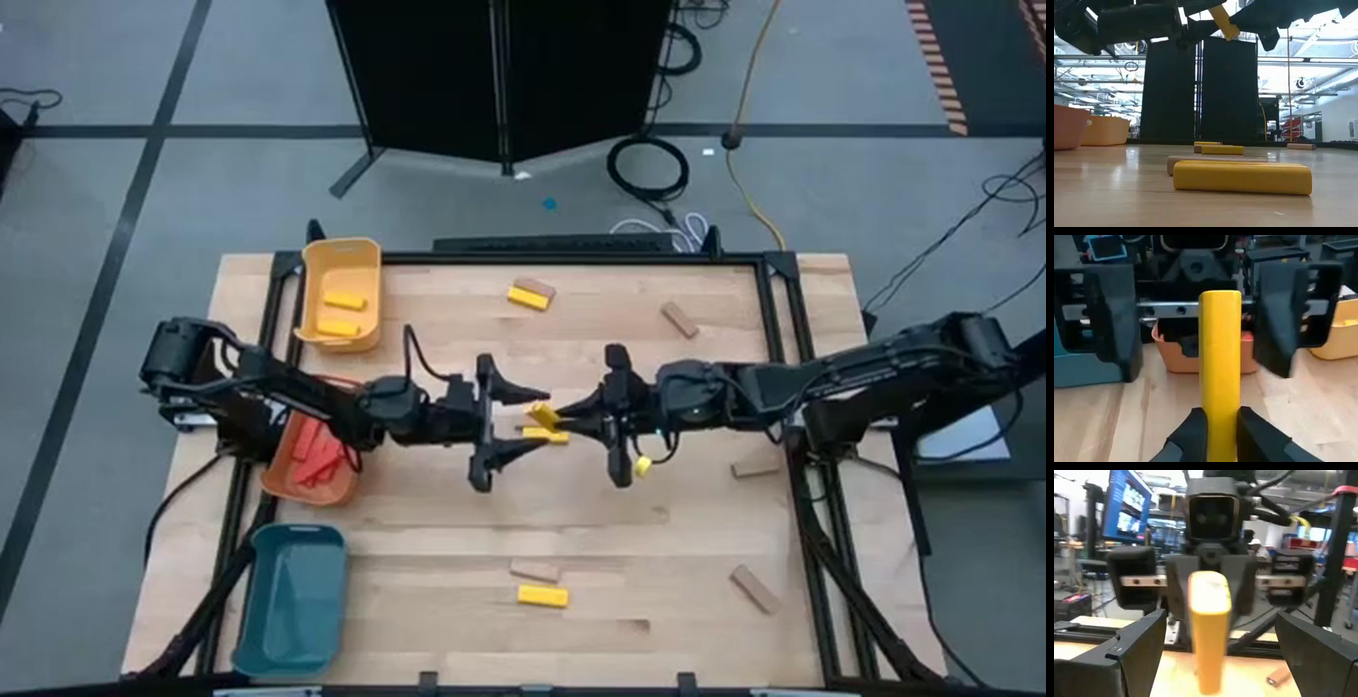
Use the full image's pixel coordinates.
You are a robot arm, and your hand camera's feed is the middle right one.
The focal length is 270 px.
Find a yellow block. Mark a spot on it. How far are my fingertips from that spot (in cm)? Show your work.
Where the fingertips would meet: pixel (1220, 419), depth ≈ 10.9 cm
Yellow block: pixel (1219, 347), depth ≈ 10.0 cm
Ahead = object depth - fingertip depth = 10.0 - 10.9 = -0.9 cm
Right of the fingertips ≈ -0.1 cm
Down from the fingertips ≈ -2.8 cm
Total distance = √(ahead² + right² + down²) = √((-0.9)² + (-0.1)² + (-2.8)²) = 2.9 cm
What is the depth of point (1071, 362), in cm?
45.7
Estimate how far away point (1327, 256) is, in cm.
212.7
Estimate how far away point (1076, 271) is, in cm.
15.3
